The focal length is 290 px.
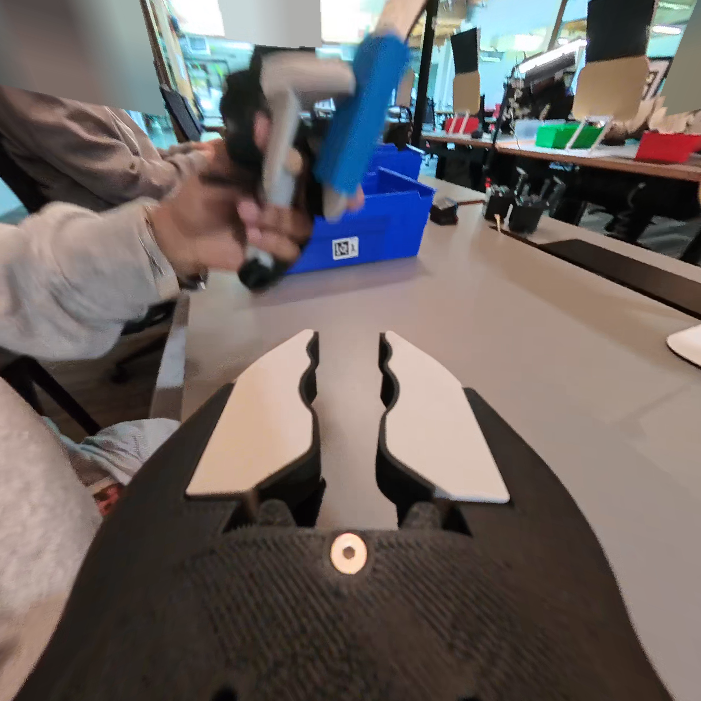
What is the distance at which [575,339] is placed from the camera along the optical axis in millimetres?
326

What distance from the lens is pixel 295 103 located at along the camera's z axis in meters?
0.146

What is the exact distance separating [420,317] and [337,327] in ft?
0.336

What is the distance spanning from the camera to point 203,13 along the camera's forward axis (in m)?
4.304

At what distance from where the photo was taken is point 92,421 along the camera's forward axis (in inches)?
28.85

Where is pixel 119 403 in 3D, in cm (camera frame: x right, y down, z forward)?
(-90.4, 20.6, 115.0)

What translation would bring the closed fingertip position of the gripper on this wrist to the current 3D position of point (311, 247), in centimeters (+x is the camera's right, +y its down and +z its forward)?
(-5.6, -14.2, 28.0)

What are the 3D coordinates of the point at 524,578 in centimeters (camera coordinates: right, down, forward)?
(2.8, 3.7, 4.8)

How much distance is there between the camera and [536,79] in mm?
1635

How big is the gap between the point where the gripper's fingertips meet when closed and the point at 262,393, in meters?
0.064

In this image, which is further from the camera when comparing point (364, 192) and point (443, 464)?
point (364, 192)

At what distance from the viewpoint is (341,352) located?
31.0 cm

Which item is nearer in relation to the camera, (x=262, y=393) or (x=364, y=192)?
(x=262, y=393)

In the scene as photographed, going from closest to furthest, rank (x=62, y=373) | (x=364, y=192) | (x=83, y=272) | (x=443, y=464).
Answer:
(x=443, y=464) → (x=83, y=272) → (x=364, y=192) → (x=62, y=373)

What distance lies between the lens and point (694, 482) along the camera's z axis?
20.3 cm

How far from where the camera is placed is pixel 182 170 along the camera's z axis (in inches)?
32.30

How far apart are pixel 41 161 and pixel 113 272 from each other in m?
0.816

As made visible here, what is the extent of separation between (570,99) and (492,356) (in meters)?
3.038

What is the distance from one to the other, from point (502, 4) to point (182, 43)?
504.0cm

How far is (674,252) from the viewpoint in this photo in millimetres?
2308

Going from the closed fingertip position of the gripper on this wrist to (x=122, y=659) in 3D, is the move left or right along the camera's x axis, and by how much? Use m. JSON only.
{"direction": "left", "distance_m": 0.030}

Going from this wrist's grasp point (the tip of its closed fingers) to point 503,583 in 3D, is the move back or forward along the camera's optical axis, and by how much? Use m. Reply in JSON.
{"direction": "back", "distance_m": 0.098}

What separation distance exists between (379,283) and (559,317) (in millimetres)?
231

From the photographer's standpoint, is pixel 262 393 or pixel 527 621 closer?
pixel 527 621

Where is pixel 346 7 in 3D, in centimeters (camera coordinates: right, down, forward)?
(-6.4, -521.8, 447.4)

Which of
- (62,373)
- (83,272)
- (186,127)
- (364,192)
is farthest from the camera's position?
(186,127)

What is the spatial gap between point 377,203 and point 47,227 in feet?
1.136
